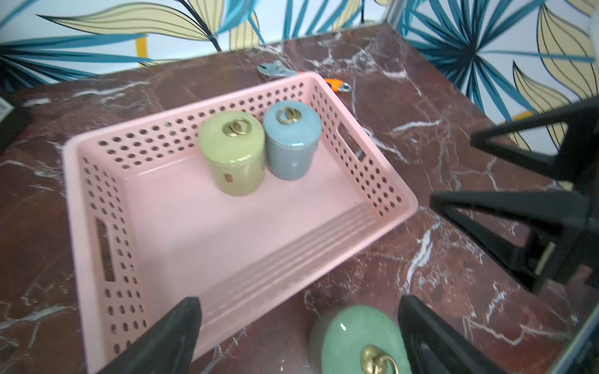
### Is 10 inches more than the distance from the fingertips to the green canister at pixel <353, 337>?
Yep.

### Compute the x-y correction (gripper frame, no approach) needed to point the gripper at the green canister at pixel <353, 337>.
Right by 1.8 inches, down by 4.0 inches.

